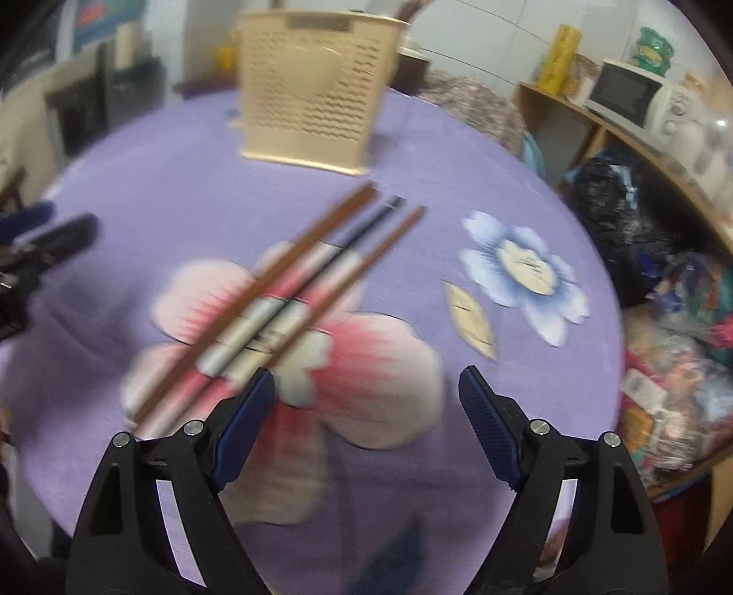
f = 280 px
The 3D distance between the spot at pixel (x=568, y=252) and the spot at pixel (x=475, y=267) comes to 15.8 centimeters.
The nearer to the camera, of the spot at pixel (x=435, y=59) and the spot at pixel (x=481, y=456), is the spot at pixel (x=481, y=456).
The depth at the spot at pixel (x=172, y=324) is 12.8 centimeters.
